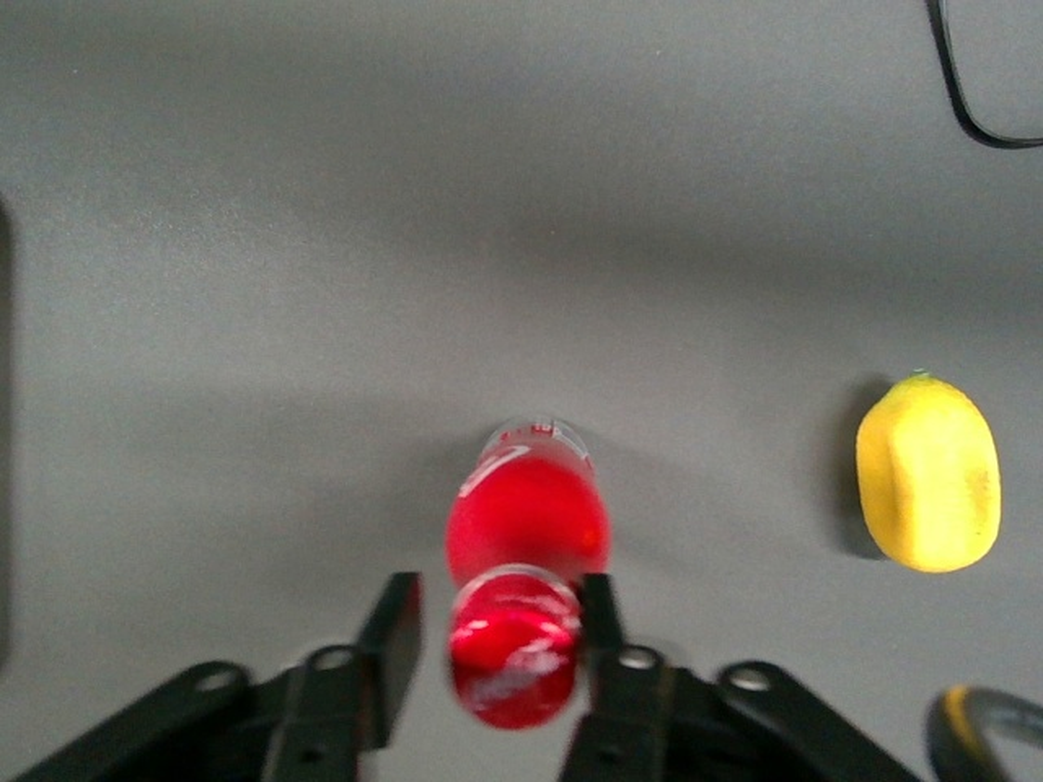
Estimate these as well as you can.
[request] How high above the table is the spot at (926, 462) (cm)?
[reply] about 4.1 cm
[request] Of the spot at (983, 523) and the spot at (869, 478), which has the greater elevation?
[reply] the spot at (983, 523)
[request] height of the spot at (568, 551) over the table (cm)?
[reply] about 13.8 cm
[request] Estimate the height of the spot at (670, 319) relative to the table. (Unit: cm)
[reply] about 0.0 cm
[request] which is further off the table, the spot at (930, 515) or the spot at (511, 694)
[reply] the spot at (511, 694)
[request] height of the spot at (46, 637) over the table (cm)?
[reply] about 0.0 cm
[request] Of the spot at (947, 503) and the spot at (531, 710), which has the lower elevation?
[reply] the spot at (947, 503)
